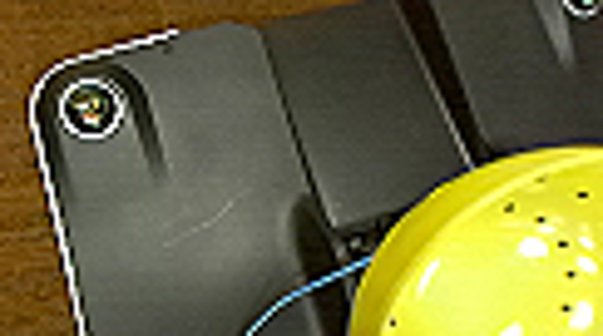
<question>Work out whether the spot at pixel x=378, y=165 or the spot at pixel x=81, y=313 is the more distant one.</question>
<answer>the spot at pixel x=378, y=165</answer>
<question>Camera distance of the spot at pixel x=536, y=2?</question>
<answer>~20.8 in</answer>
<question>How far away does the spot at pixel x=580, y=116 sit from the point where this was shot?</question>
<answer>~20.5 in</answer>
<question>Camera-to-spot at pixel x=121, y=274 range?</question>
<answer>~15.1 in</answer>
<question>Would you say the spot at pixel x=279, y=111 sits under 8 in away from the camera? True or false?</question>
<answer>false</answer>
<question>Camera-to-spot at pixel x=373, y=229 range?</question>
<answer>~18.4 in</answer>
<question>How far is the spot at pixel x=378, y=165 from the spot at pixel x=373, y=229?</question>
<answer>~2.7 in</answer>
